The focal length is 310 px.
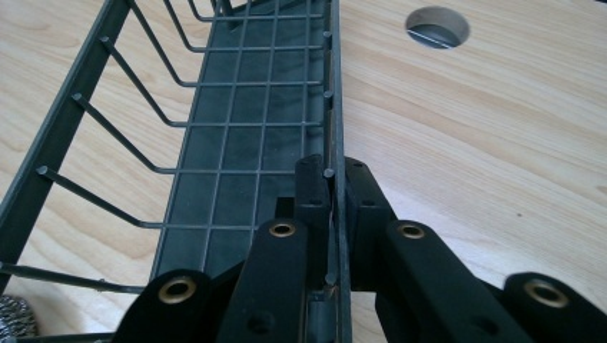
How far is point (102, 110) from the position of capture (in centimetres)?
22.8

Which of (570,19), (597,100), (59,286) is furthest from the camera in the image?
(570,19)

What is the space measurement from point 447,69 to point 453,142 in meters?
0.064

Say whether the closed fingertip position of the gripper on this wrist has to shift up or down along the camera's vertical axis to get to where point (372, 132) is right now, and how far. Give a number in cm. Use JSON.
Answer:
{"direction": "up", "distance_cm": 3.3}

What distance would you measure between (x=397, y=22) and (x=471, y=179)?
0.477 ft

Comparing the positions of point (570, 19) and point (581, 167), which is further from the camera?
point (570, 19)

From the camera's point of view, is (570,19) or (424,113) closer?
(424,113)

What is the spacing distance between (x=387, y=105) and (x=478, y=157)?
0.223ft

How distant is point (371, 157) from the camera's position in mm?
199

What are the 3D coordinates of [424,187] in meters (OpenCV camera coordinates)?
(0.074, 0.010, 0.188)

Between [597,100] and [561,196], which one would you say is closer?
[561,196]

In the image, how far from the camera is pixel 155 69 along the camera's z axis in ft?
0.799

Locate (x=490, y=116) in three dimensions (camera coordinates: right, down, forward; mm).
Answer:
(127, -37, 209)

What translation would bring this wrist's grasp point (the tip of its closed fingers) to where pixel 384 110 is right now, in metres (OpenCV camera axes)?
(0.047, -0.048, 0.103)

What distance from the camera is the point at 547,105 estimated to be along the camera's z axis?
0.693 feet

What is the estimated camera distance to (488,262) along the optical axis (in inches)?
6.58

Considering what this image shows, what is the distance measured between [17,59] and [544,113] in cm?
40.6

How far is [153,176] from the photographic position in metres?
0.201

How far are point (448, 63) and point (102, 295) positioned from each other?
0.893ft

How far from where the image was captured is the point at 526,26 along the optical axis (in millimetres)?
245

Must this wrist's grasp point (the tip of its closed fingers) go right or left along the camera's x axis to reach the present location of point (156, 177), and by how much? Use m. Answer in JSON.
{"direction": "left", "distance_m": 0.103}

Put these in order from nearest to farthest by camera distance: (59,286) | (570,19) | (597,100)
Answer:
(59,286)
(597,100)
(570,19)

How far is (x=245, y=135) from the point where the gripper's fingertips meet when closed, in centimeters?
7.1

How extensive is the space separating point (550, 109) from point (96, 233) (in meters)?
0.303

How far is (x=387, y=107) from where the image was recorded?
21.6cm

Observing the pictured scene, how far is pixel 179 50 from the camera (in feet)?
0.827

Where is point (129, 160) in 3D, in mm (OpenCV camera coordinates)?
(-116, -7, 207)
